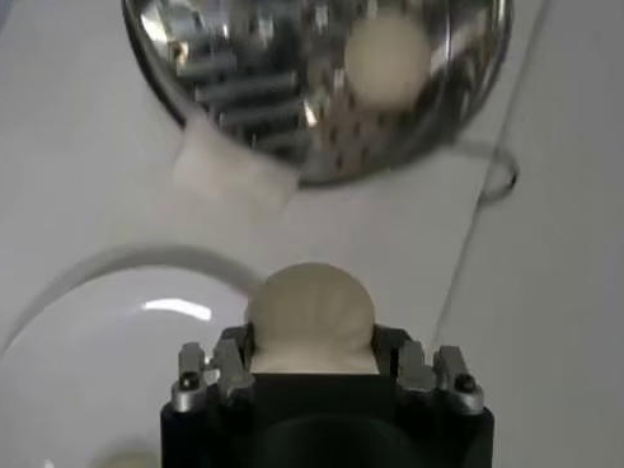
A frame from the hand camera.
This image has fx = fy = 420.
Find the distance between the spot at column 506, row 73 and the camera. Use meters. 0.601 m
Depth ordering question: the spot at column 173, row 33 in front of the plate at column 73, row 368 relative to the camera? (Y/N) Y
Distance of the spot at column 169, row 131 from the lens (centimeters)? 45.3 cm
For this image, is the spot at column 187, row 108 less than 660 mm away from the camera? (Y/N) Y
